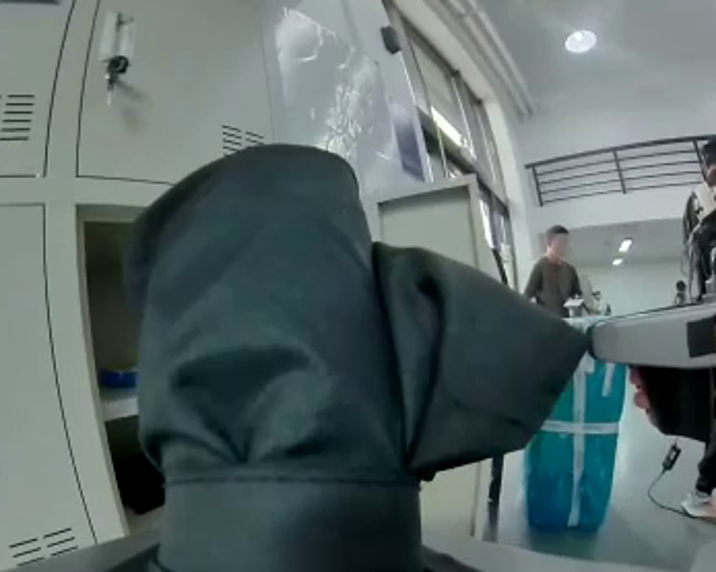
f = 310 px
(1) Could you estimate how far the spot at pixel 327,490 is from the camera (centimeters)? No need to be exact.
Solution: 6
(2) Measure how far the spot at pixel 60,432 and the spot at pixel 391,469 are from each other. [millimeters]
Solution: 296
